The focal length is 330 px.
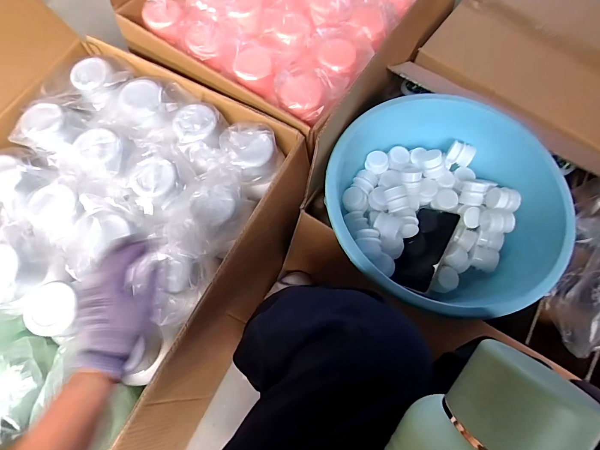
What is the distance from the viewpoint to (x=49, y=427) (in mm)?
296

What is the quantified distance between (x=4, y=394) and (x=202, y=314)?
27.0cm

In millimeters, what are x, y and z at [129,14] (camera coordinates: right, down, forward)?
(-379, -467, 740)

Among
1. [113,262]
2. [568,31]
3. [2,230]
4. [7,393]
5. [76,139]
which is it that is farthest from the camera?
[568,31]

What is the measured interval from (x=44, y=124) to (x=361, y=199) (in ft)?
1.980

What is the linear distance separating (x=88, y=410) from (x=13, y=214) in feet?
1.390

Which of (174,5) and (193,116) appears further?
(174,5)

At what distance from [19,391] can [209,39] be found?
0.698 metres

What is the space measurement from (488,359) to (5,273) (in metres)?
0.675

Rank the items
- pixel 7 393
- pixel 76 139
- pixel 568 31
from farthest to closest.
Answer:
pixel 568 31
pixel 76 139
pixel 7 393

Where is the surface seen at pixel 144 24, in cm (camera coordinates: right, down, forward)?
(-34.8, -44.8, 74.4)

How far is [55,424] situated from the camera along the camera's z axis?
29.9 cm

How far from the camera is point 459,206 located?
0.630 m

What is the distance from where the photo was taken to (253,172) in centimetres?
62.4

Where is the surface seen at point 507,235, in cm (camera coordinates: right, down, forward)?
(37.4, 2.0, 60.0)

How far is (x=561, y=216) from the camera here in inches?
21.70

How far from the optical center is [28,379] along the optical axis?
1.451ft

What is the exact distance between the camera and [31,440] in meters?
0.285

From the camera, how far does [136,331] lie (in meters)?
0.353

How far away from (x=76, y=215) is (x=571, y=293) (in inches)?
35.15

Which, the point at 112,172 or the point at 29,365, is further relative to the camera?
the point at 112,172

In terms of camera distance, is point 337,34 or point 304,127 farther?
point 337,34

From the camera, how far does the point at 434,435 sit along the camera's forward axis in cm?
24.0
